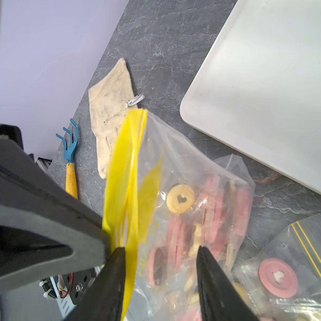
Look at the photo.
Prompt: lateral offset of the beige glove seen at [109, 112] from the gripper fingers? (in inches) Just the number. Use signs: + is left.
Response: 4.6

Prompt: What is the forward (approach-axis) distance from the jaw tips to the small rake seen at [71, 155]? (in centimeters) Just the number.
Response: 34.4

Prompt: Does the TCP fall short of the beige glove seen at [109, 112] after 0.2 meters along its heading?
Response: yes

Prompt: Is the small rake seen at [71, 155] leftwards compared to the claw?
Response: yes

